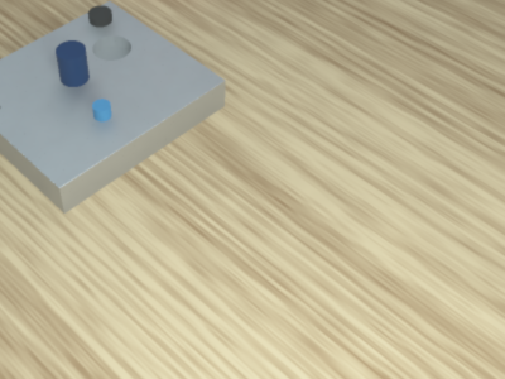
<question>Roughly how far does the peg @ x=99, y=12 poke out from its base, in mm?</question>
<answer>10</answer>
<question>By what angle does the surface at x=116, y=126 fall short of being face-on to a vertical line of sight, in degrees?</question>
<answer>0</answer>
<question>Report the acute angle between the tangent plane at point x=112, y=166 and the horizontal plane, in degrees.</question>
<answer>90</answer>
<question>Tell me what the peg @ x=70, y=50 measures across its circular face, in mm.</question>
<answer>31</answer>
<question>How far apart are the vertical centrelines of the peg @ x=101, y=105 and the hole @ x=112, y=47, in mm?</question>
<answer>105</answer>
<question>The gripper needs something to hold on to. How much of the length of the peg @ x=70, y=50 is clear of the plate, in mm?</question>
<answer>37</answer>
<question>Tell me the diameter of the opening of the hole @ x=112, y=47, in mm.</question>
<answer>42</answer>
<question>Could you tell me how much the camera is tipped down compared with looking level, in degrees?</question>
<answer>49</answer>
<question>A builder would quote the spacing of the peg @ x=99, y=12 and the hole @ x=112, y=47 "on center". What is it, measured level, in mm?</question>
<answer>52</answer>
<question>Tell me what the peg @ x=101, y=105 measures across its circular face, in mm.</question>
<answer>18</answer>
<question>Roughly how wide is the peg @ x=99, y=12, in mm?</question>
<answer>27</answer>
